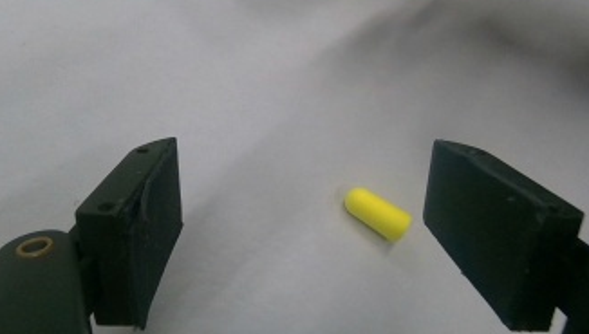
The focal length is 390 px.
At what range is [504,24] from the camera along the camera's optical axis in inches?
10.99

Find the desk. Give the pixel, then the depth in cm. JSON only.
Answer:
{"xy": [17, 80], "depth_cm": 12.9}

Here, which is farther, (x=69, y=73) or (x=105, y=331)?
(x=69, y=73)

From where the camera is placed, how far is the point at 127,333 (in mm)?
110

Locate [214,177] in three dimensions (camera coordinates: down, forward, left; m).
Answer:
(0.004, 0.142, 0.030)

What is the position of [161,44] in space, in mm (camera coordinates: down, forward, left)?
(-52, 160, 56)

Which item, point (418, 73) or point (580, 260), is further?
point (418, 73)

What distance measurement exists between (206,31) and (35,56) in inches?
2.76

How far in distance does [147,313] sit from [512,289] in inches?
2.69

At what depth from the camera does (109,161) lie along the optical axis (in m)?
0.130

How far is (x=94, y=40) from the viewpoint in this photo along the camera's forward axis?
0.487 feet

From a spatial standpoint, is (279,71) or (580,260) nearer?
(580,260)

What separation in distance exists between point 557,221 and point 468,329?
0.104 metres

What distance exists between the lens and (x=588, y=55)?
11.93 inches

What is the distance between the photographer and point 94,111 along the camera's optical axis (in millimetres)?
135

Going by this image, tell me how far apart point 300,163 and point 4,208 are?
0.103 metres

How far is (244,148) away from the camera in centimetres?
15.3

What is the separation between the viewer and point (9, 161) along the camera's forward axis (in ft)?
0.384
